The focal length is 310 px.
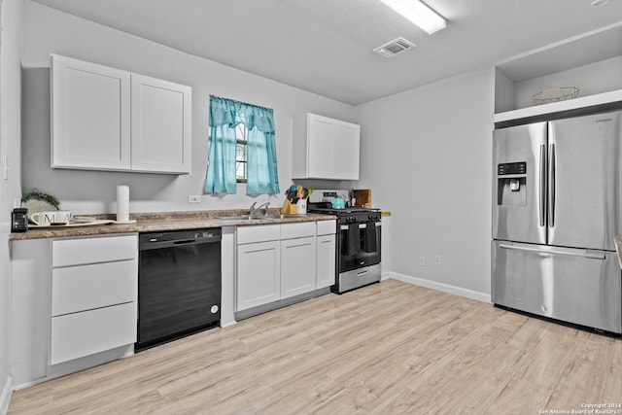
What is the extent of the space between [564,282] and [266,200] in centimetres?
320

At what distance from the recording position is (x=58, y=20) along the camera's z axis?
2.55m

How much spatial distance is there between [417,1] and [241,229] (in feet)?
7.60

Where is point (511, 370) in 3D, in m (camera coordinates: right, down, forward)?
(1.36, 1.11, 2.14)

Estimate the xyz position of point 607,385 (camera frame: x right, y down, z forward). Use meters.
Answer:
(1.86, 1.12, 1.97)

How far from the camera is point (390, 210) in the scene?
457 centimetres

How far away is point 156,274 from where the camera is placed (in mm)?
2377

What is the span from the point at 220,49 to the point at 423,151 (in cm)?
273

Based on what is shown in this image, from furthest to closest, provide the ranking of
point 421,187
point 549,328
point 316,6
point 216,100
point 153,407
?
point 421,187, point 216,100, point 549,328, point 316,6, point 153,407

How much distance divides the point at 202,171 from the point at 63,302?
1762 mm

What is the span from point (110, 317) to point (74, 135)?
1.37m

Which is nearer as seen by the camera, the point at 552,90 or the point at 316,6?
the point at 316,6

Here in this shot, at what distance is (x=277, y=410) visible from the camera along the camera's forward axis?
68.4 inches

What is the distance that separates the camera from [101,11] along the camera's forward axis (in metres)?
2.53

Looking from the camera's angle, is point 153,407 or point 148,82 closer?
point 153,407

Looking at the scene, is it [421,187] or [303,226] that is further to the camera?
[421,187]

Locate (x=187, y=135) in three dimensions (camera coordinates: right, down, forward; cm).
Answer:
(-115, -67, 292)

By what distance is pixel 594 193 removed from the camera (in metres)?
2.76

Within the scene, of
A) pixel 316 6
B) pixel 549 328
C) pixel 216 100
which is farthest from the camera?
pixel 216 100

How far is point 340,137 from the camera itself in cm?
446

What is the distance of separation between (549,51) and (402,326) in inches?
118

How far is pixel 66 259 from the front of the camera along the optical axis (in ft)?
6.59

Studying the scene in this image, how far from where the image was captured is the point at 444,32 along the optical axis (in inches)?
110
